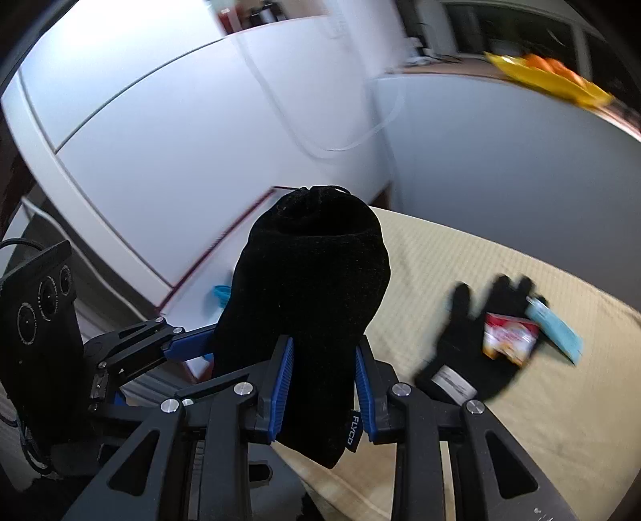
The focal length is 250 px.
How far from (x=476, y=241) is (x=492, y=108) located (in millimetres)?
304

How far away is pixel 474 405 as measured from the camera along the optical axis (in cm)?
6.2

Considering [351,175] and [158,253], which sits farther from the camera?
[351,175]

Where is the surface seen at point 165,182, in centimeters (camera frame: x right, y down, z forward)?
(-22.3, -13.6, 28.2)

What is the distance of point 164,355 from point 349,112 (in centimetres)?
56.0

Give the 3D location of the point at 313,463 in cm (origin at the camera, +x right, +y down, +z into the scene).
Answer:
(-0.9, 20.2, 21.3)

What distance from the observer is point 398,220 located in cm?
39.3

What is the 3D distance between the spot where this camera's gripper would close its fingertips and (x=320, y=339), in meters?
0.023

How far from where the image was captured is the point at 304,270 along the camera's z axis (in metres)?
0.114

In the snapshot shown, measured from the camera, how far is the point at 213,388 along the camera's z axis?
9.6 cm

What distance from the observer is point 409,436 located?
5.4 cm

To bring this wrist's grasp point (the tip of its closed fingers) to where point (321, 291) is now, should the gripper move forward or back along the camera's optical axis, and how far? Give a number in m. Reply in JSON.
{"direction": "back", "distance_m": 0.020}

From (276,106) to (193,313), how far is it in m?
0.388

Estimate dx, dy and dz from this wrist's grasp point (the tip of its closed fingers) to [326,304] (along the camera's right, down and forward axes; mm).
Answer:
(1, -25, -21)

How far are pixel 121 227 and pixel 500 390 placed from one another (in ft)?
1.647

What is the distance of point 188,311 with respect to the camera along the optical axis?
14.76 inches

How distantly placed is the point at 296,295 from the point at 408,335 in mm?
202

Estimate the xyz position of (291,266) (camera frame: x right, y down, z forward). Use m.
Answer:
(-0.015, -0.005, 0.118)

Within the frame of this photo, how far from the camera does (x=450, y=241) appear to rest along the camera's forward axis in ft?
1.081

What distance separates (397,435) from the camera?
64 mm

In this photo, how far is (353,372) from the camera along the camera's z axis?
0.104 m

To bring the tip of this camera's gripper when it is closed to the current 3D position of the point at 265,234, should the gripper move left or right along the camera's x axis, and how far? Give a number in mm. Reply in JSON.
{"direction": "left", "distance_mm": 32}

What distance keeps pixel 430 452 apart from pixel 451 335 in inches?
8.71

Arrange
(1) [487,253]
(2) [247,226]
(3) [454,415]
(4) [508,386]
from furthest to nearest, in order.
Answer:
(2) [247,226] > (1) [487,253] > (4) [508,386] > (3) [454,415]

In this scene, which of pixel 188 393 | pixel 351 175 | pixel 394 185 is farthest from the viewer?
pixel 394 185

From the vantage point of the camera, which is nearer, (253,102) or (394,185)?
(253,102)

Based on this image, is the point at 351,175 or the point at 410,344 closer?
the point at 410,344
